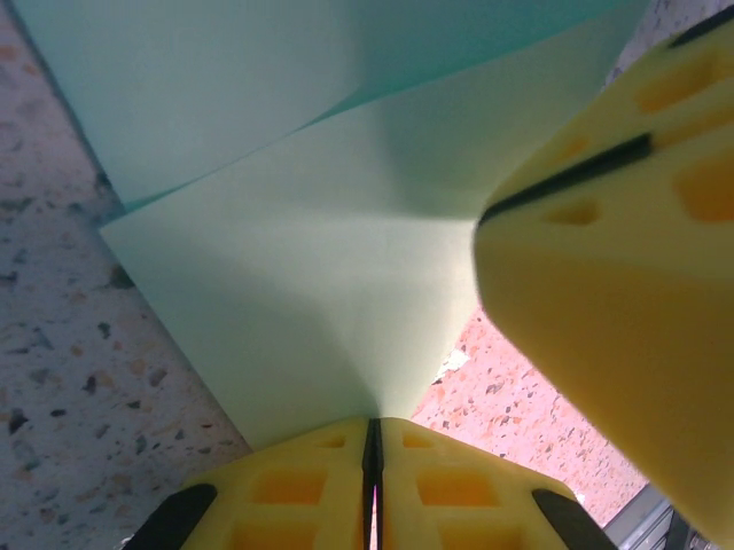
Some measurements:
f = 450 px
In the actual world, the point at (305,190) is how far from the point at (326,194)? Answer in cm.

0.4 cm

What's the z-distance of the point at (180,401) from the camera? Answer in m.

0.068 m

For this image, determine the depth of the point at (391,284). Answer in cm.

8.3 cm

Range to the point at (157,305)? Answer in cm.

6.1 cm

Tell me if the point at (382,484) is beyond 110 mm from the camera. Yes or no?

no

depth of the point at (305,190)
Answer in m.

0.067 m

